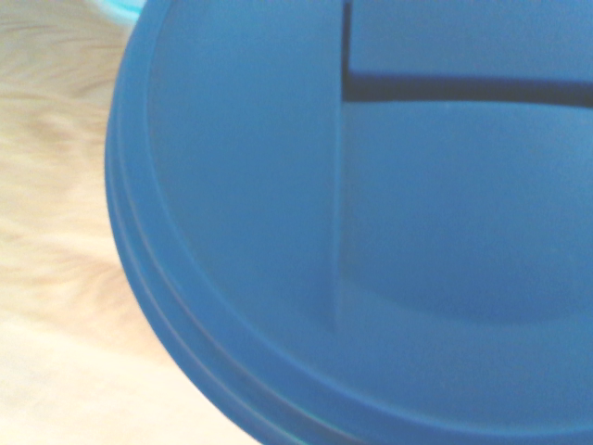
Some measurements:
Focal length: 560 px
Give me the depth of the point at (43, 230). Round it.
Roughly 35 cm from the viewpoint.
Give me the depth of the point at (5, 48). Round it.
Roughly 39 cm from the viewpoint.
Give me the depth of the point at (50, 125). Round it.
Roughly 38 cm from the viewpoint.
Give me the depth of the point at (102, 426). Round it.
Roughly 32 cm from the viewpoint.
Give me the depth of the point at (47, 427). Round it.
Roughly 32 cm from the viewpoint.
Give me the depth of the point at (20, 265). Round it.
Roughly 34 cm from the viewpoint.
